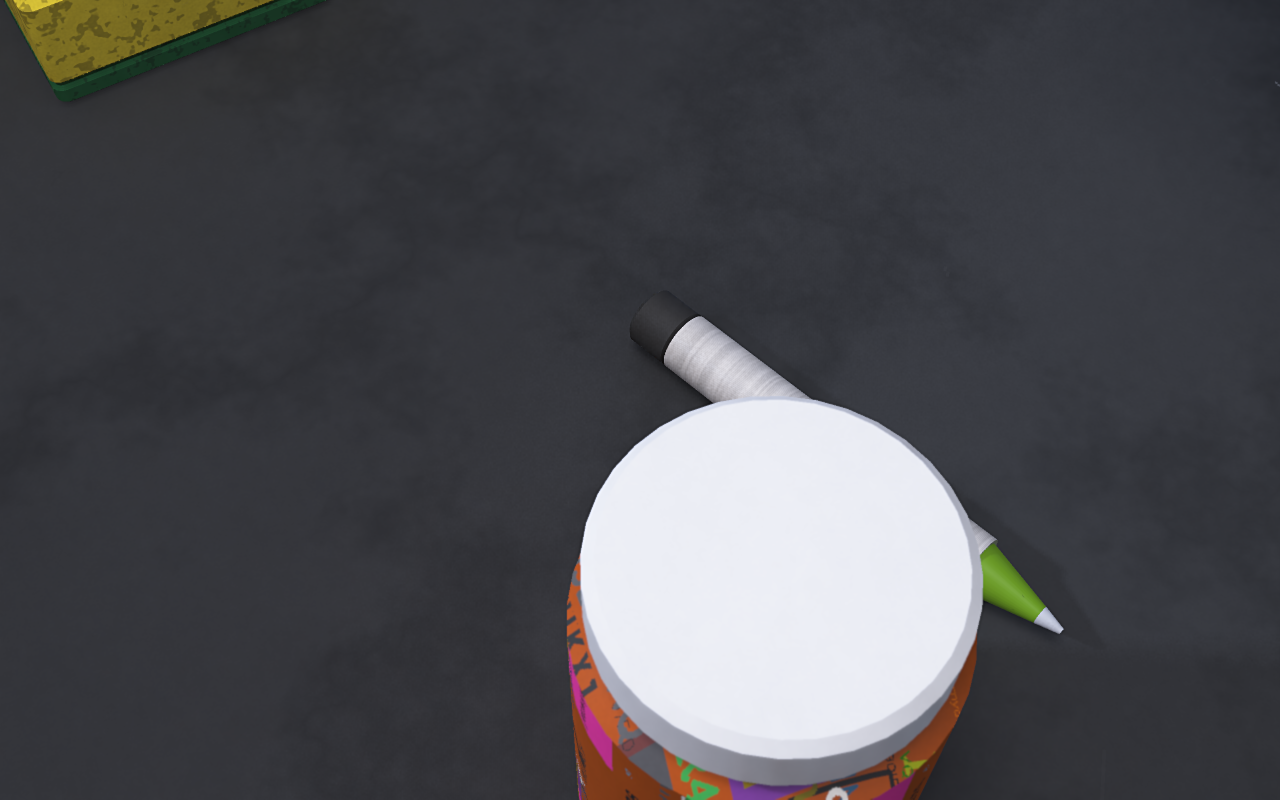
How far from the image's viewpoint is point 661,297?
1.185 feet

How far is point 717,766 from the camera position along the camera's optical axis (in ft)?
0.729

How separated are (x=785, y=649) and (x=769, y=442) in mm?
34

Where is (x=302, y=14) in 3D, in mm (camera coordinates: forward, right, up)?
(429, -92, 105)

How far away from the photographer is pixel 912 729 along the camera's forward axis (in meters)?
0.221

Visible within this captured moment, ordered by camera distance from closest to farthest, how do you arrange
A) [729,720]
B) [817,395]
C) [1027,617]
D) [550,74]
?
[729,720] < [1027,617] < [817,395] < [550,74]

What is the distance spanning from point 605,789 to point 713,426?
65mm

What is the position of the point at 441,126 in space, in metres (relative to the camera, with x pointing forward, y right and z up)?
(0.407, -0.051, 0.071)

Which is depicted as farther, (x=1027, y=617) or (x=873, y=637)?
(x=1027, y=617)

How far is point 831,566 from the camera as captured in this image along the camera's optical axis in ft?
0.749

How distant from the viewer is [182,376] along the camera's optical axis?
0.365 meters

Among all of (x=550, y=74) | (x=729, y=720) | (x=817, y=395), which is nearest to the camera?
(x=729, y=720)

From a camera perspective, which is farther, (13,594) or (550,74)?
(550,74)

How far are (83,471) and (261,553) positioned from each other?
4.7 cm

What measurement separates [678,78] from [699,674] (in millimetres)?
234

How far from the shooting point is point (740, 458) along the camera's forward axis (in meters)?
0.238

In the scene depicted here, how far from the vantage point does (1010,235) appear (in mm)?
390

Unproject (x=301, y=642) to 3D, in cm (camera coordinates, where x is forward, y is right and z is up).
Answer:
(33.0, -7.1, -5.1)

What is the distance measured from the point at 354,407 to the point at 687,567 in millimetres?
153

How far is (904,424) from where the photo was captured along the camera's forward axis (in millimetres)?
360

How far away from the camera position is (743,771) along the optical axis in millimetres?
221

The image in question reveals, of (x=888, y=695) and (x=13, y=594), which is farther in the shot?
(x=13, y=594)
